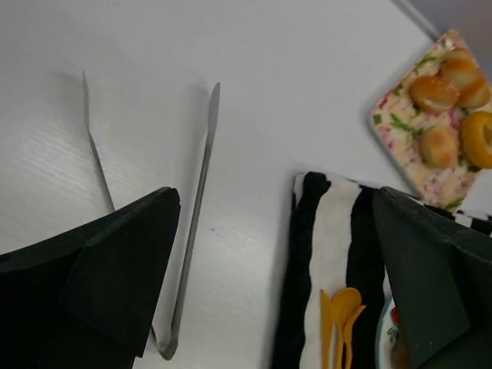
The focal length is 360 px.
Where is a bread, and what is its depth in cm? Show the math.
Location: (433, 92)
Edge pixels: (413, 83), (454, 104)
Span in the image = sqrt((454 - 413)^2 + (104 - 83)^2) = 46 px
Physical span: about 7.3 cm
Distance from the camera = focal length * physical span / span in the image = 360 * 7.3 / 46 = 57.1 cm
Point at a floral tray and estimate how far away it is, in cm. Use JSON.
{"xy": [399, 121], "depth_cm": 53.2}
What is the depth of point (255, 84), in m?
0.427
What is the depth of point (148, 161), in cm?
35.3
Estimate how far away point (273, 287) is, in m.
0.395
